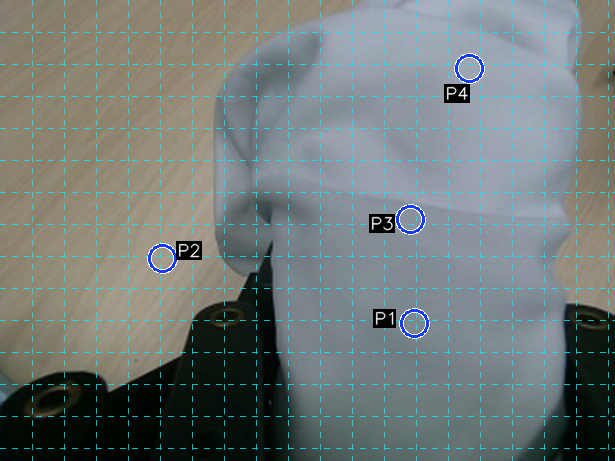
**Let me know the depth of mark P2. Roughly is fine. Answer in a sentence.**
The z-distance from the camera to mark P2 is 10 inches.

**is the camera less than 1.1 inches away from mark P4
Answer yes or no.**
no

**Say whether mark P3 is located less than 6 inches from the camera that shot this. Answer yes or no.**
yes

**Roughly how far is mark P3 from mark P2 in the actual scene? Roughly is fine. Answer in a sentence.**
Mark P3 and mark P2 sit about 9 inches from each other.

